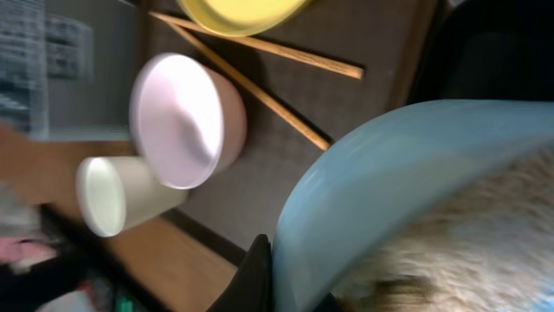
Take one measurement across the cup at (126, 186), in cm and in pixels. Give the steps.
Actual size ≈ 6.7 cm
Endpoints: (113, 157), (142, 221)
Size in pixels = √((142 - 113)² + (221 - 157)²) = 70 px
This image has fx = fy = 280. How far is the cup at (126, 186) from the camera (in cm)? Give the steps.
Distance from the camera = focal length × actual size / size in pixels = 280 × 6.7 / 70 = 26.8 cm
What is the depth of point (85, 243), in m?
0.481
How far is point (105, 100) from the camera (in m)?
0.332
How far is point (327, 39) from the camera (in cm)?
21.3
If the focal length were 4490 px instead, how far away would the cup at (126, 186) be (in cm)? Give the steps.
Distance from the camera = focal length × actual size / size in pixels = 4490 × 6.7 / 70 = 429.8 cm
